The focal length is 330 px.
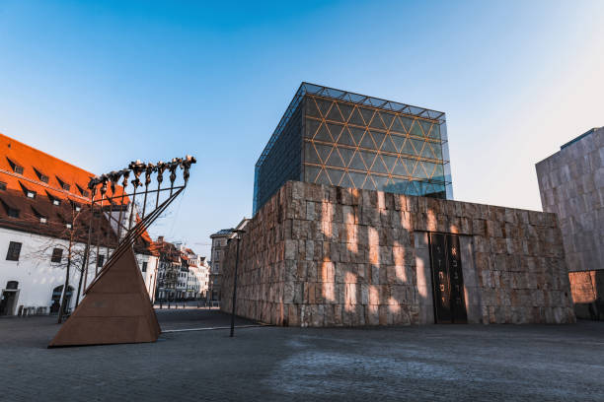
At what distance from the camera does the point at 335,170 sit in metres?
39.2

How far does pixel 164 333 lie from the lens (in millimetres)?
13508

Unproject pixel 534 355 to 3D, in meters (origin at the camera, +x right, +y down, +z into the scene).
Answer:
(6.77, 4.50, 9.51)

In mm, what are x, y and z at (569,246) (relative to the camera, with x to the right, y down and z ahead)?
(29823, 5108, 36344)

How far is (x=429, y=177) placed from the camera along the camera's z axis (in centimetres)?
4381

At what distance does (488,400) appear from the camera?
4.93m

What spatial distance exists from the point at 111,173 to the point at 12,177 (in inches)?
1054

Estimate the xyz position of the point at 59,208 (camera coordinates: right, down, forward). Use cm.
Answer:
(-2546, 78, 3431)

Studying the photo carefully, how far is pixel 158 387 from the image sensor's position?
549cm

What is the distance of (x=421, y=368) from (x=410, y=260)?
14634 millimetres

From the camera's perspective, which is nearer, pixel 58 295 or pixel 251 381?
pixel 251 381

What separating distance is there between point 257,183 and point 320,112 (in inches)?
935

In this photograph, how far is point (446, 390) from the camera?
543 cm

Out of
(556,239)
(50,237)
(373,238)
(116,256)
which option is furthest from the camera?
(50,237)

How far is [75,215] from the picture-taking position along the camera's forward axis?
76.8 ft

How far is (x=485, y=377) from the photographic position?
253 inches

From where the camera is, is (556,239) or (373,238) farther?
(556,239)

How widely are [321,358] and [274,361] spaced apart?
1.27m

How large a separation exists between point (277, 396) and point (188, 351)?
5385 millimetres

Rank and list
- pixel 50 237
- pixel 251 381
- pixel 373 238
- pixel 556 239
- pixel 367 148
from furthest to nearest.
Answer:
pixel 367 148 > pixel 50 237 > pixel 556 239 > pixel 373 238 > pixel 251 381

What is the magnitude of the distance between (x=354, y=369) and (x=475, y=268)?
19481 millimetres

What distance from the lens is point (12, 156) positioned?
33.8m

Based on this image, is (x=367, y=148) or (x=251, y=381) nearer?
(x=251, y=381)
